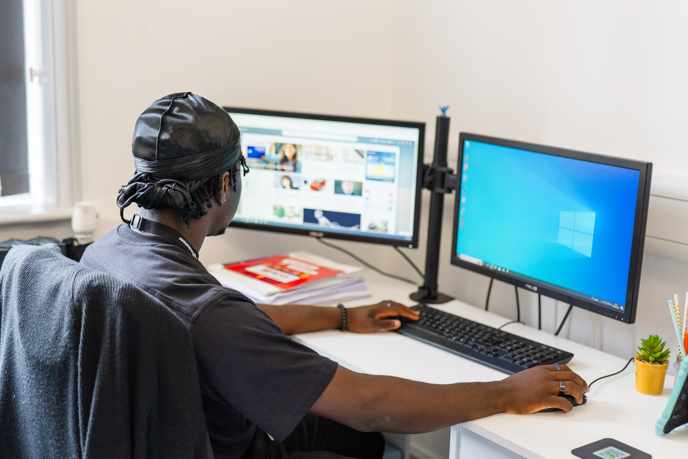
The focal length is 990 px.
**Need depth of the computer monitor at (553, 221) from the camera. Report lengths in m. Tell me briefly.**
I'd say 2.12 metres.

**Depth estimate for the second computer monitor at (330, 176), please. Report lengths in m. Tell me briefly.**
The second computer monitor at (330, 176) sits about 2.46 metres away.

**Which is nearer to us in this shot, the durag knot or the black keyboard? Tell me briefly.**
It looks like the durag knot is nearer.

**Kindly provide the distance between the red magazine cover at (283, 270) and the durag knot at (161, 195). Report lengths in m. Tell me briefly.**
It comes to 0.71 metres.

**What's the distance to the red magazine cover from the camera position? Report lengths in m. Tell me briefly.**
Roughly 2.43 metres from the viewpoint.

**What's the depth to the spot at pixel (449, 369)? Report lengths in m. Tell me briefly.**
Roughly 2.03 metres.

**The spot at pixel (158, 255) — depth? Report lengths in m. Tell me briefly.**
1.77 metres or so.

